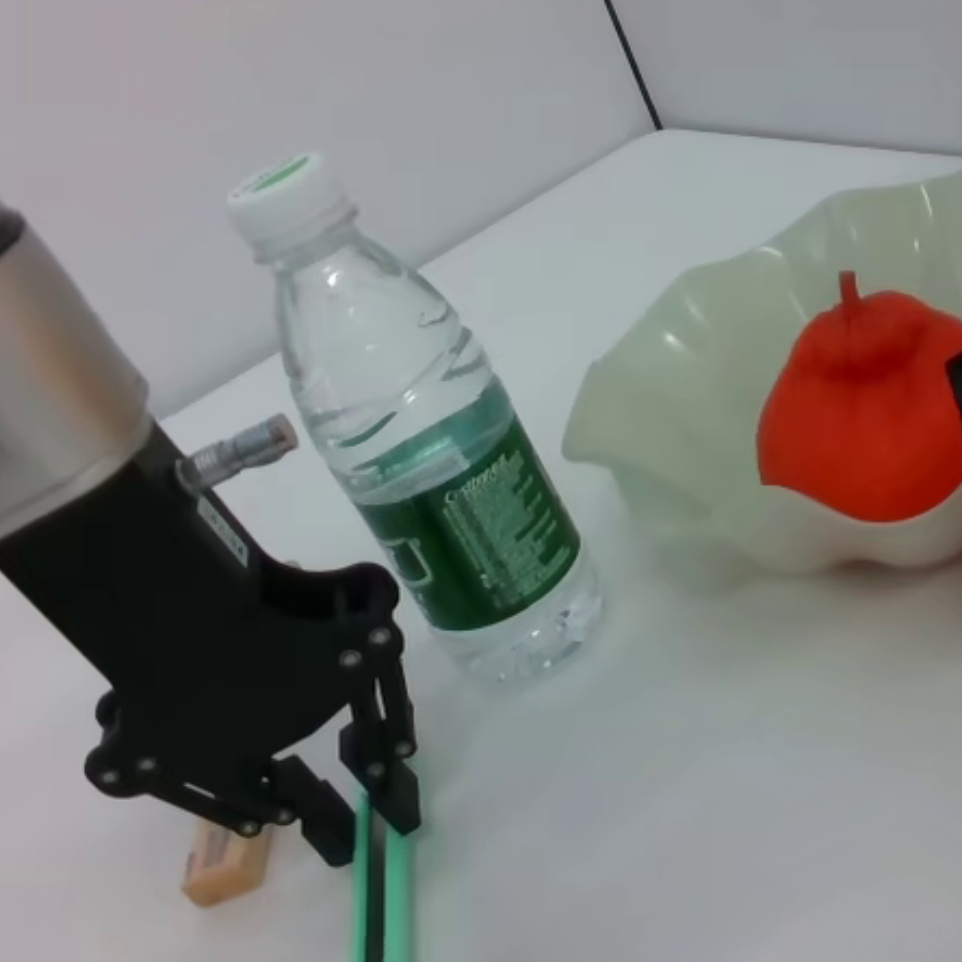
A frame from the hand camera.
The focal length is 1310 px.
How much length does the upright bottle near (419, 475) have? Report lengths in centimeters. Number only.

17.9

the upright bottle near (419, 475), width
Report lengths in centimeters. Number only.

5.9

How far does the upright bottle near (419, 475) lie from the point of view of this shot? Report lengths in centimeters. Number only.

39.3

